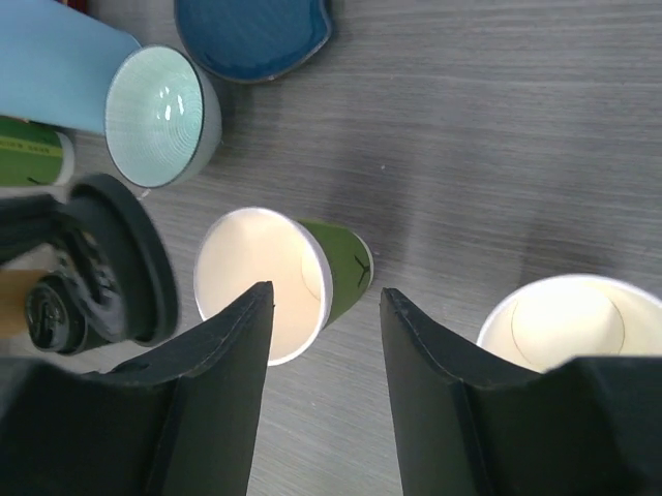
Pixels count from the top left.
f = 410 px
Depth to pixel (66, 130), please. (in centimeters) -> It's about 46.0 cm away.
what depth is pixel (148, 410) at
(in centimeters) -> Roughly 5.0 cm.
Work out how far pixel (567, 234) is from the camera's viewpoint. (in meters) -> Around 0.251 m.
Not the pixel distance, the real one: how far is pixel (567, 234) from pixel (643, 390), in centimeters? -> About 25.0 cm apart.
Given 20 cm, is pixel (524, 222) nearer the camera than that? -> No.
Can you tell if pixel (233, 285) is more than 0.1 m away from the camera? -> Yes.
